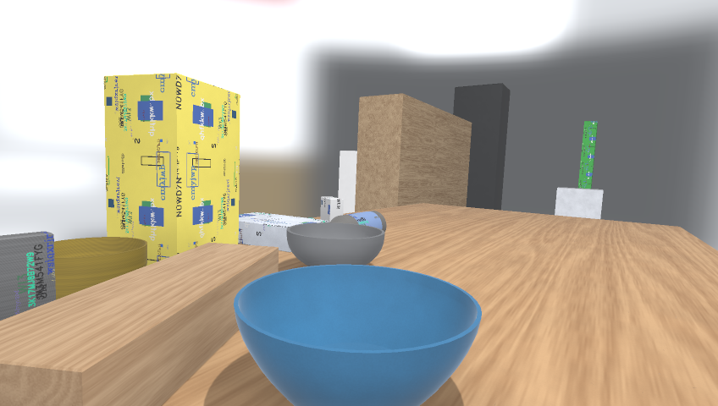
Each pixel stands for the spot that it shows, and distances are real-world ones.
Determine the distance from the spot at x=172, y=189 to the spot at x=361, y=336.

8.2 inches

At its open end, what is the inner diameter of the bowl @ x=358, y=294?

4.9 inches

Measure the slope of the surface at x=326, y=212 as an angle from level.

90 deg

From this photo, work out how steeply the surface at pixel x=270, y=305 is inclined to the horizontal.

66 deg

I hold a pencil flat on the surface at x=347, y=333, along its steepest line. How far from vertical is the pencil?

38 deg

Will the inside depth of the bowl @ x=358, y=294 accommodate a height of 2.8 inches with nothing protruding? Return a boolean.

false

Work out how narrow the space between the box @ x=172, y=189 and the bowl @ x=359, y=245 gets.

2.1 inches

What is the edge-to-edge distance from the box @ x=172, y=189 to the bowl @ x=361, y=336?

5.5 inches

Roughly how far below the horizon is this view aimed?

5 deg

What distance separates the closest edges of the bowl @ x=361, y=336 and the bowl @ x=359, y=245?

4.5 inches

